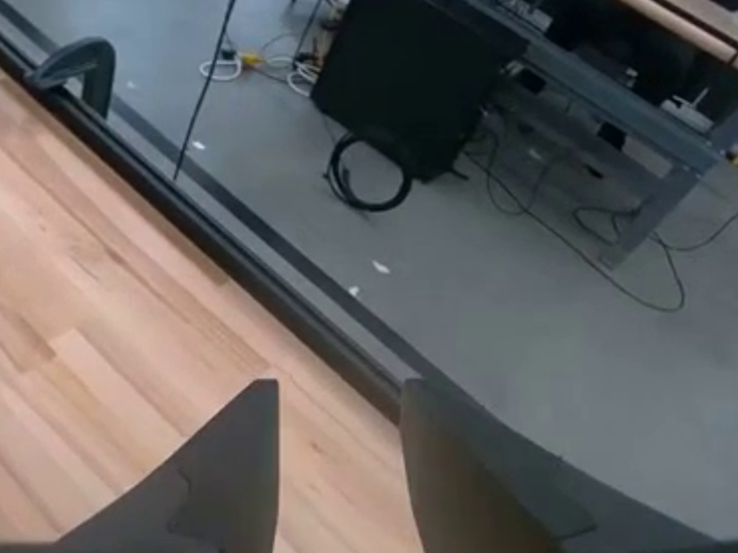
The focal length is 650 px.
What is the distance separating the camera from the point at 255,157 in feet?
7.145

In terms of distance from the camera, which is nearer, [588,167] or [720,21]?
[720,21]

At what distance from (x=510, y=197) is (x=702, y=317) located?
2.892 ft

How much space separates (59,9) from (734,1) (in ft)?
8.202

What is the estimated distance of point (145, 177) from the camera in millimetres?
526

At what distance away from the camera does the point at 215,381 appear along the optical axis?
43.3 cm

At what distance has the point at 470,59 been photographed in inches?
88.03

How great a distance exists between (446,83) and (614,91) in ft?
1.885

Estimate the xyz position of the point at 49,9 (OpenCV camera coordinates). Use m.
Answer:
(-1.206, -1.011, 2.316)

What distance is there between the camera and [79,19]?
2357 mm

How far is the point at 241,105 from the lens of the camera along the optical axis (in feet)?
7.838

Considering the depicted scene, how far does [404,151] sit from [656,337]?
112.5 cm

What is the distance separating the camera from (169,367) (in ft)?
1.389

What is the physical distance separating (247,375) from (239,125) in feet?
6.453

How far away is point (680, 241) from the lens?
3158 millimetres

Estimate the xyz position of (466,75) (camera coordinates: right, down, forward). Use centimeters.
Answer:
(31.9, -68.3, 226.7)

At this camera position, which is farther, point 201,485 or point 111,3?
point 111,3

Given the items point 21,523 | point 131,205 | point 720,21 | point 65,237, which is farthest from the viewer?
point 720,21

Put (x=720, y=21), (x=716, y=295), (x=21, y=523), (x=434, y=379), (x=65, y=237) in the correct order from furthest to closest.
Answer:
(x=716, y=295) > (x=720, y=21) > (x=434, y=379) > (x=65, y=237) > (x=21, y=523)

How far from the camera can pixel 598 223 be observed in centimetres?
292.0

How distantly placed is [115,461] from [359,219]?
183.7 centimetres

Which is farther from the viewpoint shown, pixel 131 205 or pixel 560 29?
pixel 560 29

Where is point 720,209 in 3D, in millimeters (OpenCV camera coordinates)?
(1835, -352, 3668)
